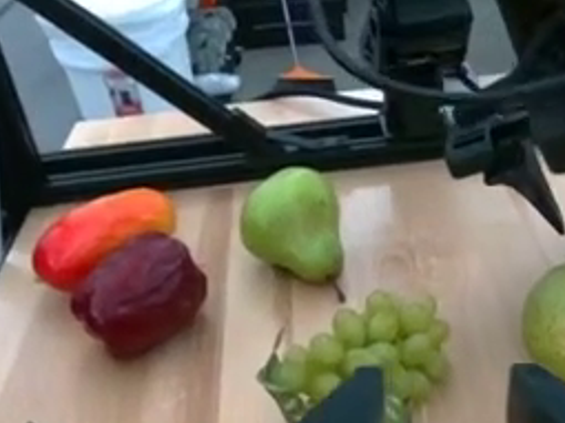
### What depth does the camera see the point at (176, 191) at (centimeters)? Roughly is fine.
Around 67 cm.

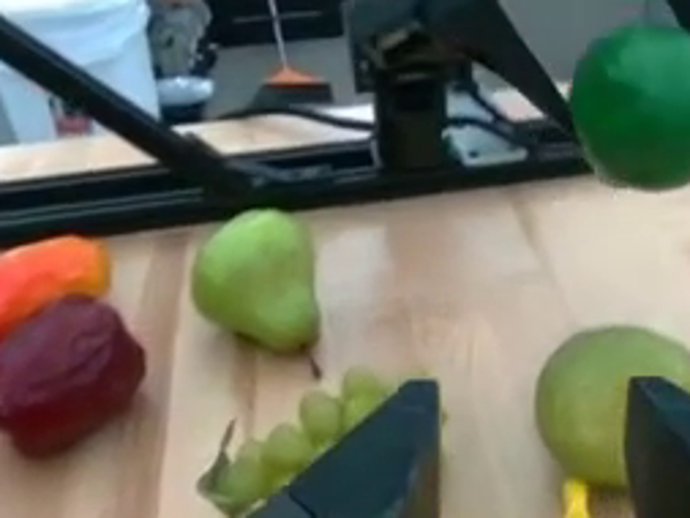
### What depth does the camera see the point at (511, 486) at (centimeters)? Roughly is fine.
Around 42 cm.

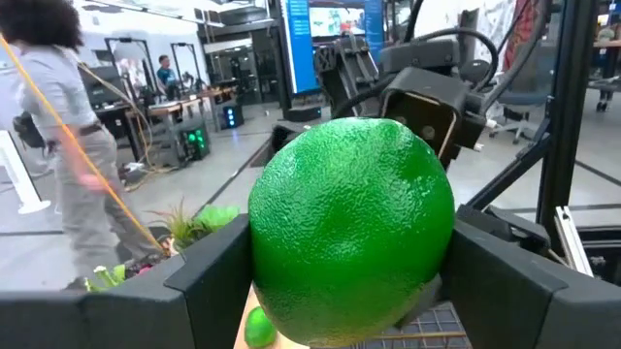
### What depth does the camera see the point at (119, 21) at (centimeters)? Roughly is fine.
Around 480 cm.

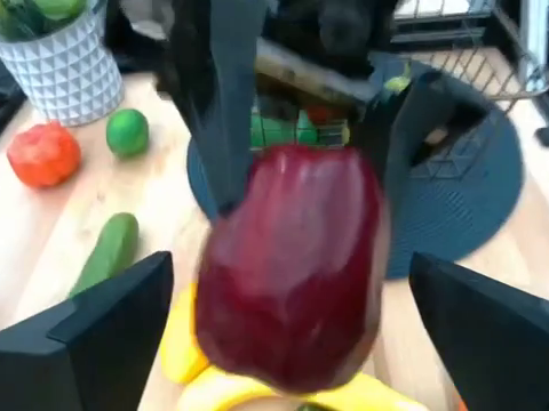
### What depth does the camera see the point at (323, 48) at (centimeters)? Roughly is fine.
Around 17 cm.

